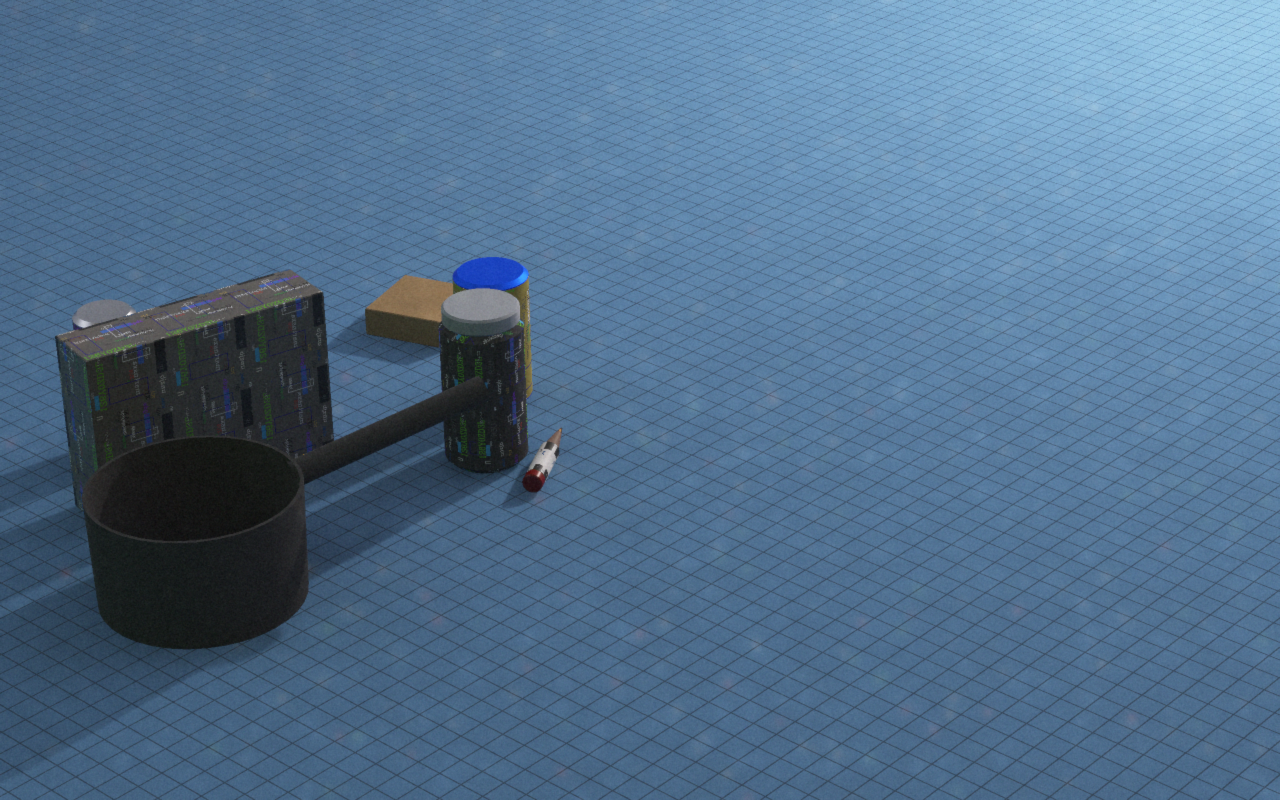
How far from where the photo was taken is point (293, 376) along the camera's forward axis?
237.4cm

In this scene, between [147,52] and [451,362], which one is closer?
[451,362]

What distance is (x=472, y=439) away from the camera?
93.93 inches

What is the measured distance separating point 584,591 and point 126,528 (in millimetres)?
370

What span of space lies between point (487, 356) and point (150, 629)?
37.3 centimetres

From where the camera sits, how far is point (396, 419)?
225.9cm

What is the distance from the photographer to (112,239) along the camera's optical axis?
2.845 meters

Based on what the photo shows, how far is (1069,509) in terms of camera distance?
2339 mm

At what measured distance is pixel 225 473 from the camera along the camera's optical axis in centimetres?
228.2

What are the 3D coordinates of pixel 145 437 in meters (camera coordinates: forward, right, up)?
(2.311, -0.401, -0.030)

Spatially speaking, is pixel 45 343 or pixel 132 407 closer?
pixel 132 407

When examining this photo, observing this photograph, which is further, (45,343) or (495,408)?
(45,343)

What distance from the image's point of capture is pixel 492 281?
2.457 metres

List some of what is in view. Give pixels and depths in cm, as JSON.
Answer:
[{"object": "pot", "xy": [214, 503], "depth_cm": 229.5}]

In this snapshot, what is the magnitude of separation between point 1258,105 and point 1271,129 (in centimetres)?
7.0

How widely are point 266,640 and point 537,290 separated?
2.125 feet

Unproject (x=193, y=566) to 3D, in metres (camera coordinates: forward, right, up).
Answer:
(2.132, -0.334, -0.125)

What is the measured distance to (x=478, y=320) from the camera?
7.672 ft
